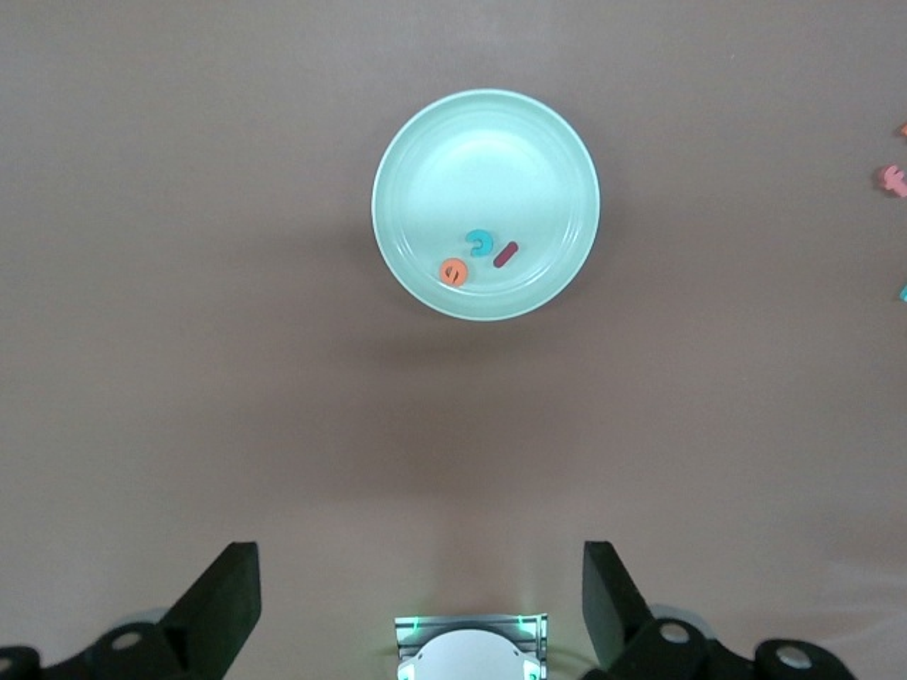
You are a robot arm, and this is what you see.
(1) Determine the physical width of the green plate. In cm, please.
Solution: roughly 19.8 cm
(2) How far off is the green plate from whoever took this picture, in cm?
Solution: roughly 47.4 cm
